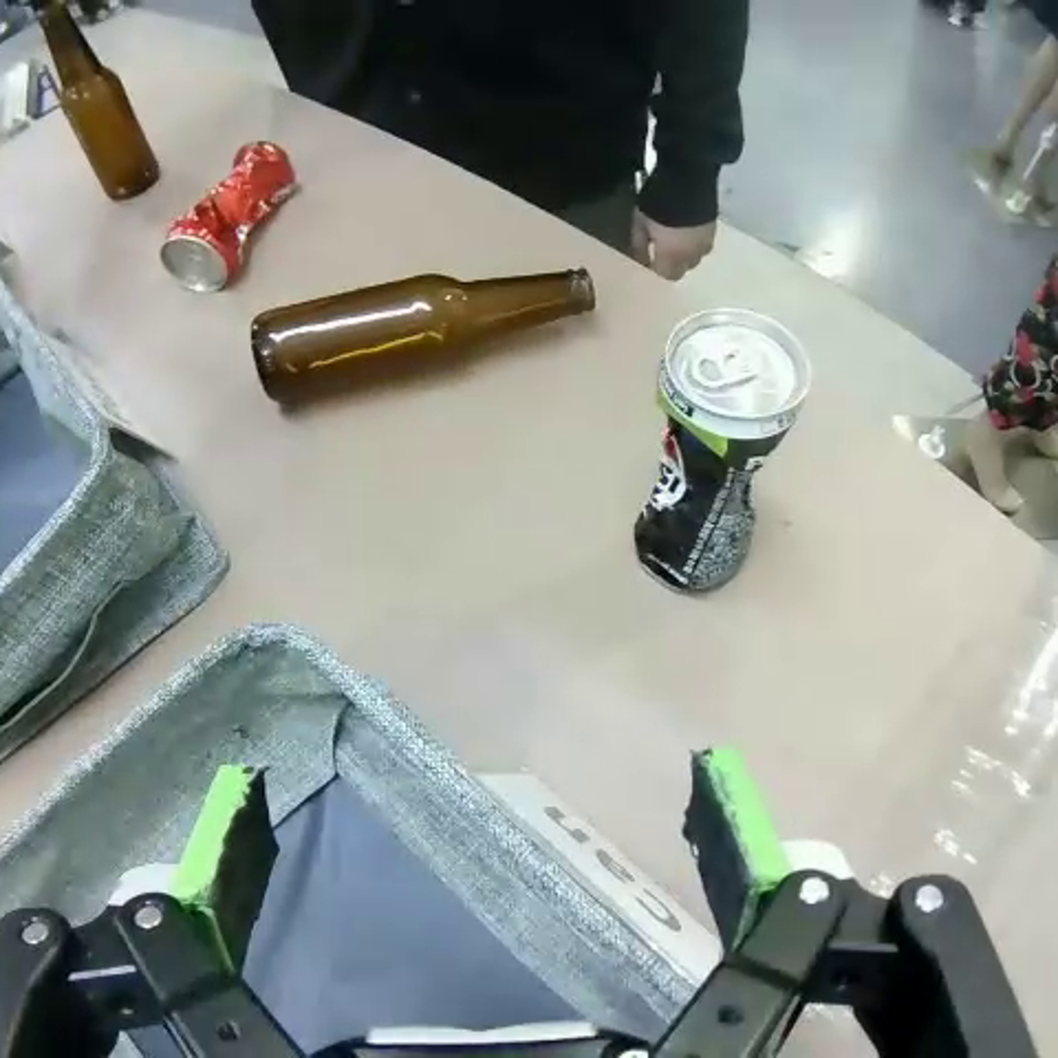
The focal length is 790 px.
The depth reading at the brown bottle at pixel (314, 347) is forty-two centimetres.
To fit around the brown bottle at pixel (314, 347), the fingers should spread five centimetres.
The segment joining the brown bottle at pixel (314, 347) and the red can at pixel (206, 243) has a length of fourteen centimetres.
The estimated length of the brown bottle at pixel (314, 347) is nineteen centimetres.
